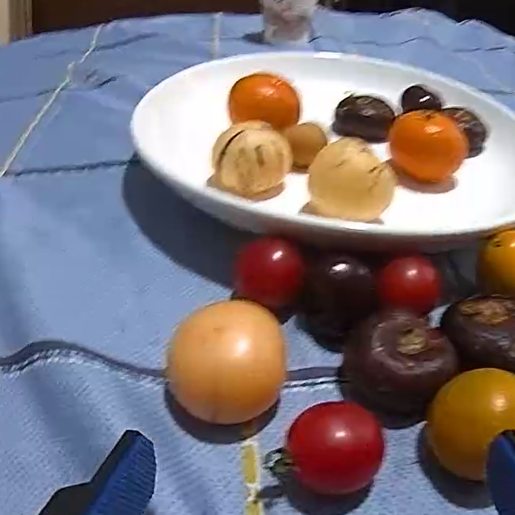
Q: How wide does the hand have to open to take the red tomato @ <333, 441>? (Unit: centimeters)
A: about 2.9 cm
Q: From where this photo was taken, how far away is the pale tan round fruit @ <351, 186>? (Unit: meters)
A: about 0.212 m
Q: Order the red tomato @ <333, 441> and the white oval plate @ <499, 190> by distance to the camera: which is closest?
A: the red tomato
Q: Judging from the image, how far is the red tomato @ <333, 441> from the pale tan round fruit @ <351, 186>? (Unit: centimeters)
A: about 11.7 cm
